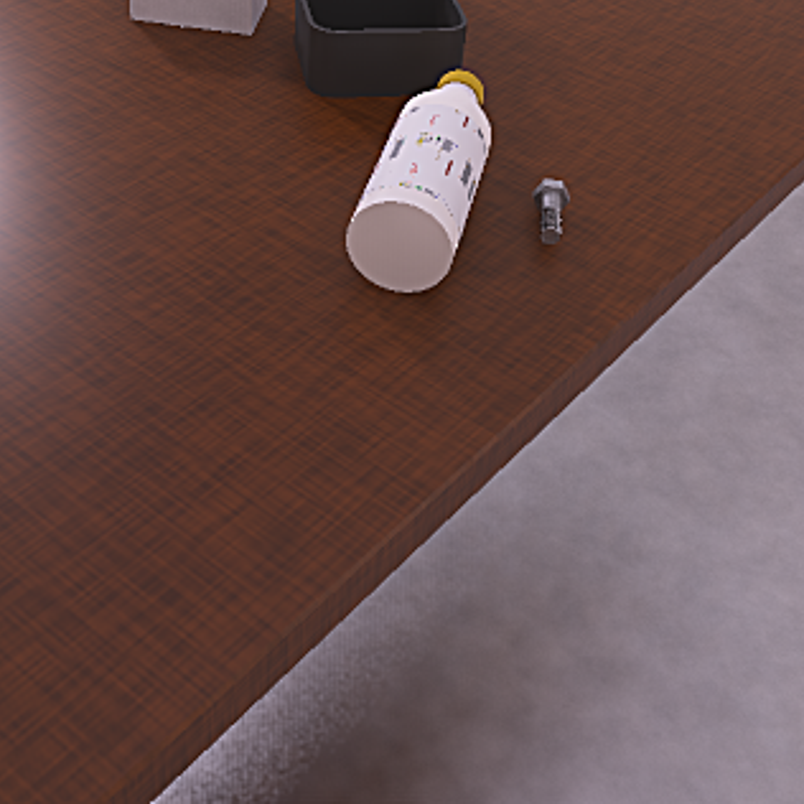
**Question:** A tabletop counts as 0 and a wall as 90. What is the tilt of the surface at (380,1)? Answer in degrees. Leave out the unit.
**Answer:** 90

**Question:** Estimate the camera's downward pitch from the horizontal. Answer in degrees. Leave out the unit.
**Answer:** 43

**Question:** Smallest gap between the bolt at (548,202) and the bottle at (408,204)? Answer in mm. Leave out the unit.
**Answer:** 34

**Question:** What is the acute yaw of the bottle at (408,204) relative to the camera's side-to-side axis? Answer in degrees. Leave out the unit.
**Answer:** 77

